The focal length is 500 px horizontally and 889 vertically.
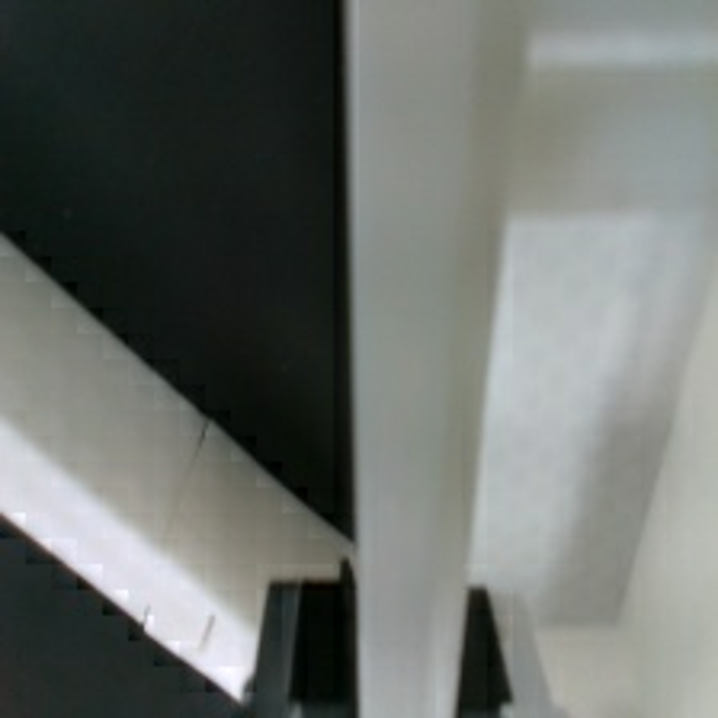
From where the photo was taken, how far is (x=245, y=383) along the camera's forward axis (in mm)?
147

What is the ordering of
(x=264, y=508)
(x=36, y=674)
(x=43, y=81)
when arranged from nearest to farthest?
1. (x=43, y=81)
2. (x=264, y=508)
3. (x=36, y=674)

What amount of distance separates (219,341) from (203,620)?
43mm

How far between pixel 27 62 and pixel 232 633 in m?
0.095

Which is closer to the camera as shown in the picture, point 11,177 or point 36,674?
point 11,177

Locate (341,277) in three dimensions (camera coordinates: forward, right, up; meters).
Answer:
(0.131, -0.006, 0.011)

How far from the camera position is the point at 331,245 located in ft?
0.422

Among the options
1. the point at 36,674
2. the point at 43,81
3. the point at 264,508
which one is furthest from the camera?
the point at 36,674

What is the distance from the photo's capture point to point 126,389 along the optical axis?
0.468 ft

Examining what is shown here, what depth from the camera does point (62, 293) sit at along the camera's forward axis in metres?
0.143

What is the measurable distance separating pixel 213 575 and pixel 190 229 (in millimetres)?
52

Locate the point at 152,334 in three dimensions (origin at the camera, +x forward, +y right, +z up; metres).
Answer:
(0.146, -0.061, 0.003)

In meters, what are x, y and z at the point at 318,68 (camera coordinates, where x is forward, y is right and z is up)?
(0.114, -0.010, 0.036)

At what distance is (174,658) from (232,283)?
10.6 cm

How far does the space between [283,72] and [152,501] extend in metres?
0.071

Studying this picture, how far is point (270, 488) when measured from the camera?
6.12 inches

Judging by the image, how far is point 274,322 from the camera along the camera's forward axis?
0.139 meters

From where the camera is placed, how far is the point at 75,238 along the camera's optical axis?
0.138 m

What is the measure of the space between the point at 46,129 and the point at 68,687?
0.149 meters

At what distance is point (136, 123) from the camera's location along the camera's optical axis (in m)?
0.125

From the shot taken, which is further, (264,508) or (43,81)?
(264,508)

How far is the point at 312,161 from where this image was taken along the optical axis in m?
0.122

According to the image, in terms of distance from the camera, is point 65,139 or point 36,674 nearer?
point 65,139
